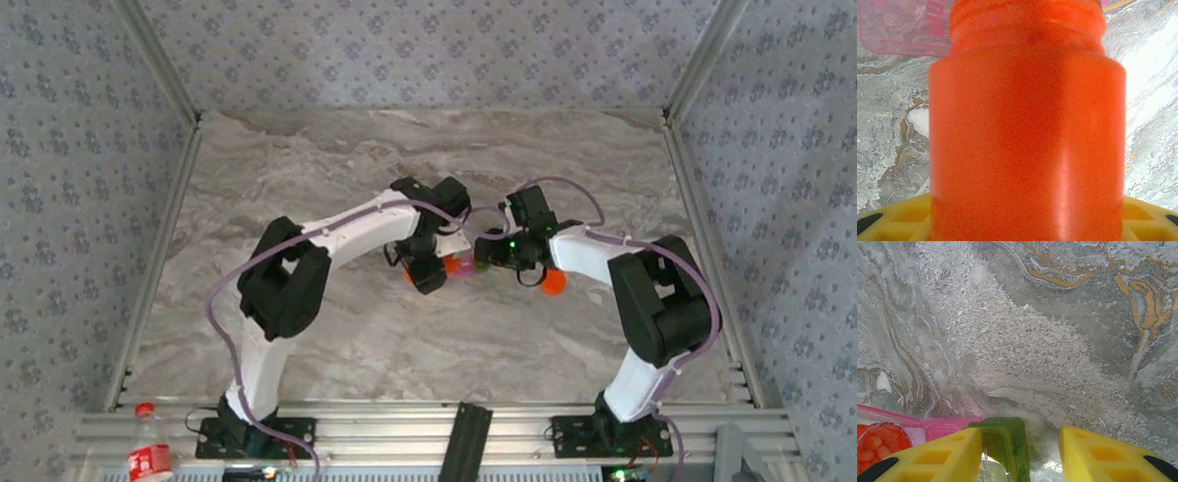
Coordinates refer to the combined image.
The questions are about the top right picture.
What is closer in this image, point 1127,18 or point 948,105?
point 948,105

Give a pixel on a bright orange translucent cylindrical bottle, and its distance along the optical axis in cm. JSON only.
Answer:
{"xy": [1025, 125], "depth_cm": 4.5}

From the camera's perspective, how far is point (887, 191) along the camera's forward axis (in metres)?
0.141

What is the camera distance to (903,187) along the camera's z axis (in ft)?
0.453

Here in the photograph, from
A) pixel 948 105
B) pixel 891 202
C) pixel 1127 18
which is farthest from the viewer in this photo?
pixel 891 202

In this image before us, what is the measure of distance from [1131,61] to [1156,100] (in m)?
0.027

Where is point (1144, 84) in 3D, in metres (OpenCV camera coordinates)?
(0.065, -0.019, 0.101)

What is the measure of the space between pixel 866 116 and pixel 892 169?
40 millimetres

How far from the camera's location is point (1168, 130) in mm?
112

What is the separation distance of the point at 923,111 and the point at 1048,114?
0.302 feet

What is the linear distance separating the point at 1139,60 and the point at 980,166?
0.308ft

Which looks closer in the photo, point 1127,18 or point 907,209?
point 907,209

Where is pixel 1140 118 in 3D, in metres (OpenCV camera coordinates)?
(0.068, -0.001, 0.109)

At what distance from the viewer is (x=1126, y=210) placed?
0.218ft

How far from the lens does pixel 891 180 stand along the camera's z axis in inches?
5.35

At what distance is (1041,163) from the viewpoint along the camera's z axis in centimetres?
4.5

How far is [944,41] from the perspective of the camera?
0.096 metres

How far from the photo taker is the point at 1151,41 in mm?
93
